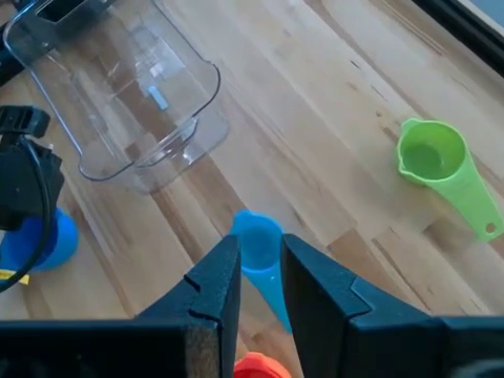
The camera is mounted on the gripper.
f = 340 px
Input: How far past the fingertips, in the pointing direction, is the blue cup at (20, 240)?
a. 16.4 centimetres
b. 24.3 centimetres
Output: b. 24.3 centimetres
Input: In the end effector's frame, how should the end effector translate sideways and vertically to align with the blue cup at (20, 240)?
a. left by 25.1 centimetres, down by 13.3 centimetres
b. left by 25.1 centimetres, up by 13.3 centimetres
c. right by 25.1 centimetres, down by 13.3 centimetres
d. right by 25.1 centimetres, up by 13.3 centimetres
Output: a. left by 25.1 centimetres, down by 13.3 centimetres
